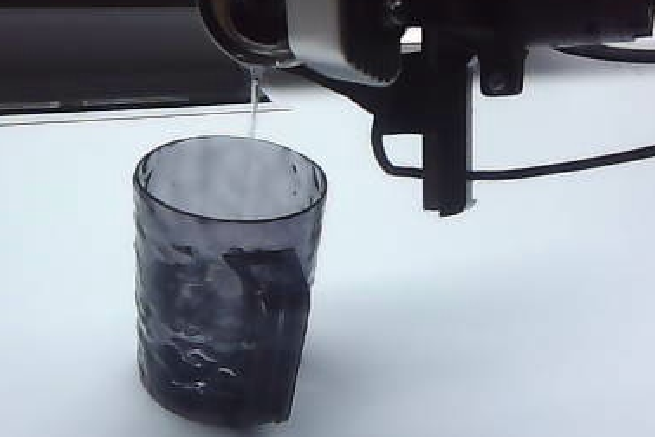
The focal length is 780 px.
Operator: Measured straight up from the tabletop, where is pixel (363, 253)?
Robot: roughly 0.0 in
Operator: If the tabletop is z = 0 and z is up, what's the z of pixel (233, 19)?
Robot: roughly 6.2 in
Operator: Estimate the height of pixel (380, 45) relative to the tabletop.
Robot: roughly 6.8 in
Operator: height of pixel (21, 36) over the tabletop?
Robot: roughly 1.4 in
